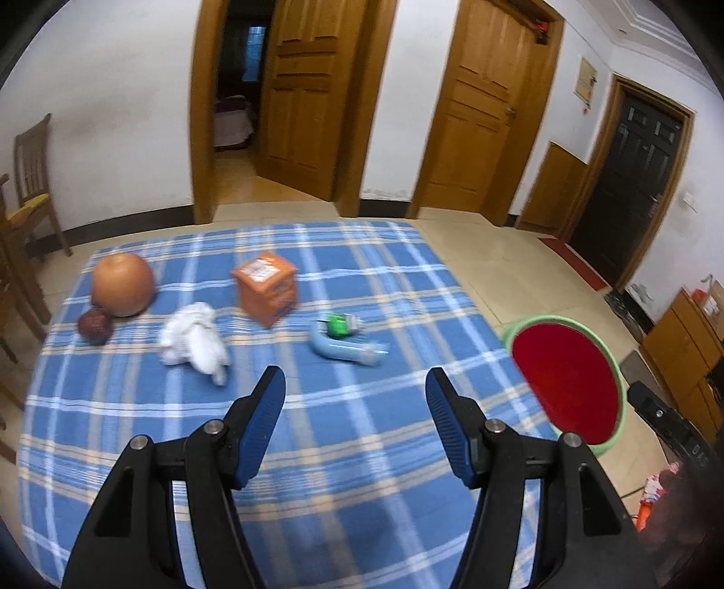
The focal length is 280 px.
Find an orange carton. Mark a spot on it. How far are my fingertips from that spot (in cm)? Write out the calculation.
Where the fingertips would meet: at (358, 372), depth ≈ 13.1 cm
Orange carton: at (267, 287), depth ≈ 22.7 cm
Ahead = object depth − fingertip depth = 22.7 − 13.1 = 9.6 cm
Right of the fingertips ≈ -7.7 cm
Down from the fingertips ≈ -4.5 cm
Straight-line distance = √(ahead² + right² + down²) = √(9.6² + (-7.7)² + (-4.5)²) = 13.1 cm
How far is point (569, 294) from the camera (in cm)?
154.9
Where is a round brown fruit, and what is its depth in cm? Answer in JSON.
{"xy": [122, 283], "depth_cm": 19.9}
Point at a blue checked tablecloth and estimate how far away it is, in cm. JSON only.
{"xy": [362, 453], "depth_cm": 18.5}
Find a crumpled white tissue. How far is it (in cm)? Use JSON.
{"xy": [194, 340], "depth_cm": 18.2}
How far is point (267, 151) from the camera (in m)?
1.872
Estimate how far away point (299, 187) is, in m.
1.899
